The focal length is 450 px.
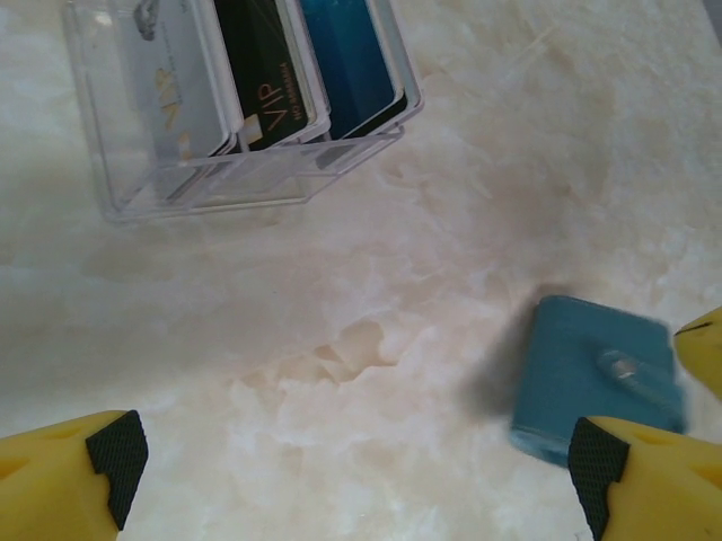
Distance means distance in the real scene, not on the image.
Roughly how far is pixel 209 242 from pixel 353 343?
3.36 inches

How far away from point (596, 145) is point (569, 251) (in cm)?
11.6

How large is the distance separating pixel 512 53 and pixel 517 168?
0.346 feet

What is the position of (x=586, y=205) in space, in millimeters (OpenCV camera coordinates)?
(180, -53, 341)

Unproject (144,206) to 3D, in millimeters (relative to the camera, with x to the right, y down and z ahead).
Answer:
(-93, -30, 197)

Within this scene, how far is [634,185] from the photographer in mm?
379

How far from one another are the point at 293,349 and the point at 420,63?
8.35 inches

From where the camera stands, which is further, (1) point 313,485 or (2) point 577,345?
(2) point 577,345

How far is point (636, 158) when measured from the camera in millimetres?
392

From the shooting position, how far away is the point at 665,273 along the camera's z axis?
1.198 feet

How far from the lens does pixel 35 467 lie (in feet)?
0.22

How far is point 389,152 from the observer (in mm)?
267

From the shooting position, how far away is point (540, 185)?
1.058 ft

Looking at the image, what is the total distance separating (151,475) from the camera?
17.2 centimetres

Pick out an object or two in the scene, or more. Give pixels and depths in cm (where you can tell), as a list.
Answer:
- table (339, 293): 22.8 cm
- clear stand (204, 186)

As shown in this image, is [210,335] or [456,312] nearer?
[210,335]

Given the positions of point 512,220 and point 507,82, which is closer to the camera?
point 512,220

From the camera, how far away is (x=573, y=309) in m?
0.27
